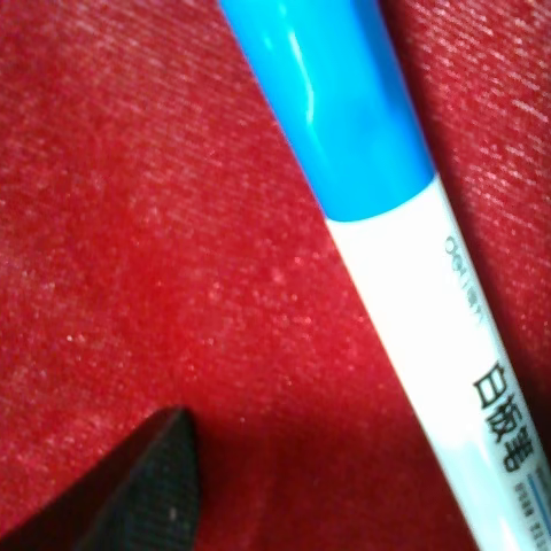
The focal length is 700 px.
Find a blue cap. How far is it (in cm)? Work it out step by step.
Position in the image: (320, 56)
Endpoints: (278, 118), (395, 60)
Size in the image = sqrt((395 - 278)^2 + (118 - 60)^2) = 131 px
Actual size ≈ 1.5 cm
Depth = focal length * actual size / size in the image = 700 * 1.5 / 131 = 8.0 cm
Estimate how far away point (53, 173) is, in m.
0.097
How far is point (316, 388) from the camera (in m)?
0.115
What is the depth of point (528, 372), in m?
0.116
